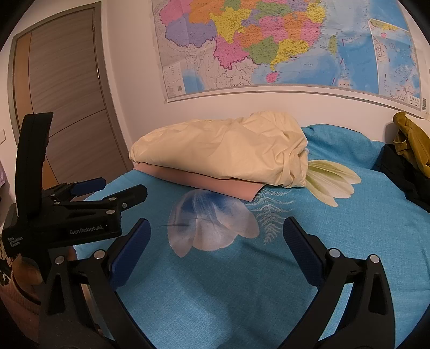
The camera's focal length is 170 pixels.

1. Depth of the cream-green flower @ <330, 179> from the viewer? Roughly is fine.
25 cm
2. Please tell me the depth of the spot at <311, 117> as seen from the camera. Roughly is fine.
33 cm
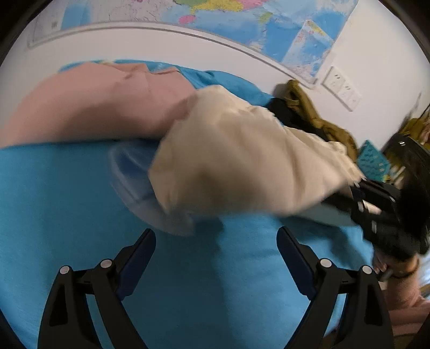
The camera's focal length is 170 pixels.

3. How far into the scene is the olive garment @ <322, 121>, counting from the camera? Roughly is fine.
41 cm
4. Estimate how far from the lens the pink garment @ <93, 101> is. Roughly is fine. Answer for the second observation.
13 cm
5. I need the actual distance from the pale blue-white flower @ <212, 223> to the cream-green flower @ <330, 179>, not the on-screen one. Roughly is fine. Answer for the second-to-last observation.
22 cm
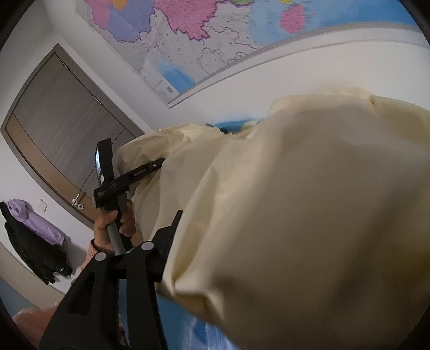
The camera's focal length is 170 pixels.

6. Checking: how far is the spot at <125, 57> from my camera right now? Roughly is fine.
40 cm
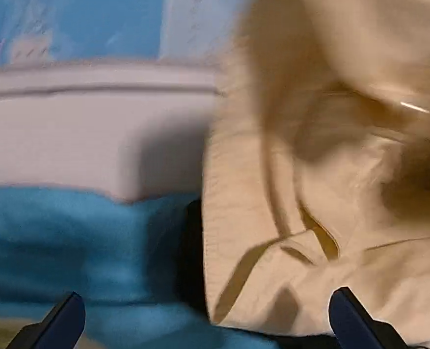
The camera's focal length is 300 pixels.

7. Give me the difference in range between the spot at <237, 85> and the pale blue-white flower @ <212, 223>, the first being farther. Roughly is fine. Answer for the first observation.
19 cm
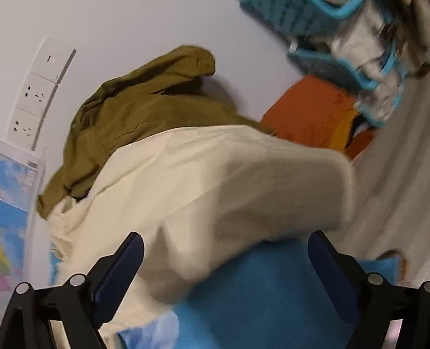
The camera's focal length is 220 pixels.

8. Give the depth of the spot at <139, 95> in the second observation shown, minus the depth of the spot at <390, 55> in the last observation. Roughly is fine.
-23 cm
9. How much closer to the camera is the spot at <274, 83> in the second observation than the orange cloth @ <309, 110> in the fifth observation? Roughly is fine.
19 cm
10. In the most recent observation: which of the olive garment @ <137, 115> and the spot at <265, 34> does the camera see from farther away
The spot at <265, 34>
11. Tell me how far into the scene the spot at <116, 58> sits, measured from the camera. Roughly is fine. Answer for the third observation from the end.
44 cm
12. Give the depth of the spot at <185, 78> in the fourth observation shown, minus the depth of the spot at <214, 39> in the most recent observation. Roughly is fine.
-29 cm
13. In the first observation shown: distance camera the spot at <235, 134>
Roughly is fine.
28 cm
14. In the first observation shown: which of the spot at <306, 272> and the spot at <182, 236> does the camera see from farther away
The spot at <182, 236>
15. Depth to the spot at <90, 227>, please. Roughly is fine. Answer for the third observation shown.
112 cm
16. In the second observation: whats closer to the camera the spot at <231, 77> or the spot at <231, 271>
The spot at <231, 271>
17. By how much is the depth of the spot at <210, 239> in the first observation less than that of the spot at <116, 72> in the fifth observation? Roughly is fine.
26 cm
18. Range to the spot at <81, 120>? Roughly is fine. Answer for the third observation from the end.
89 cm
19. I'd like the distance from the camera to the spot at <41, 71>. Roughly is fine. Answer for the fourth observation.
19 cm
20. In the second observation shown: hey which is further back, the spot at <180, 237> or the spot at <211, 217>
The spot at <211, 217>
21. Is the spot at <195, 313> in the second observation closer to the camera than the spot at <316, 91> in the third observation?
Yes
